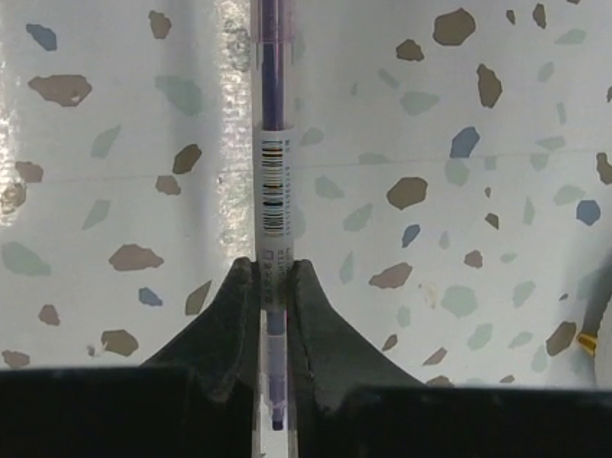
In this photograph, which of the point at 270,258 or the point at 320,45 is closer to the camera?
the point at 270,258

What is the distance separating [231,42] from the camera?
0.209 m

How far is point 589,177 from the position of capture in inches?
10.89

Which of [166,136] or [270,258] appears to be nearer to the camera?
[270,258]

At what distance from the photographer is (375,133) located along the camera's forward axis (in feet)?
0.782

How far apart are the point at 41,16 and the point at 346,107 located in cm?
11.9

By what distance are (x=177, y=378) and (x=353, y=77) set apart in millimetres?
202

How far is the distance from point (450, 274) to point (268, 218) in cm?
16.0

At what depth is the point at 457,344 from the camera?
11.48 inches

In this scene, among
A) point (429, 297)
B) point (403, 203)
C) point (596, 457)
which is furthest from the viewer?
point (429, 297)

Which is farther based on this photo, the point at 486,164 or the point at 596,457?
the point at 486,164

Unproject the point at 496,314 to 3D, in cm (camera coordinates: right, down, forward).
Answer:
(9.5, 4.3, 29.1)

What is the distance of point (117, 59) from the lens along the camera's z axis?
20.0 centimetres

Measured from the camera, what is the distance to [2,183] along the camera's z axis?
0.205 metres

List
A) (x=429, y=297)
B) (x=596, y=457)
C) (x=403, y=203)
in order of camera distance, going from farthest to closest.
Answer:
(x=429, y=297), (x=403, y=203), (x=596, y=457)

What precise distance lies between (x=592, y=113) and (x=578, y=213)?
5.0 centimetres

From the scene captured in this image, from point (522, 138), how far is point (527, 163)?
1.3 centimetres

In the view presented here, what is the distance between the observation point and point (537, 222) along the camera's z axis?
0.911 ft

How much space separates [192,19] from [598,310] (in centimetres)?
25.4

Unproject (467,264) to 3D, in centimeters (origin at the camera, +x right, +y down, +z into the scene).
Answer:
(7.7, 1.7, 27.5)

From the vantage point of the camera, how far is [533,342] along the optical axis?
305 millimetres

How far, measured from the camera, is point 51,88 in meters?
0.198

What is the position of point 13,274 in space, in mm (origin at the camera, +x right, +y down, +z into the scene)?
(-115, 18, 218)
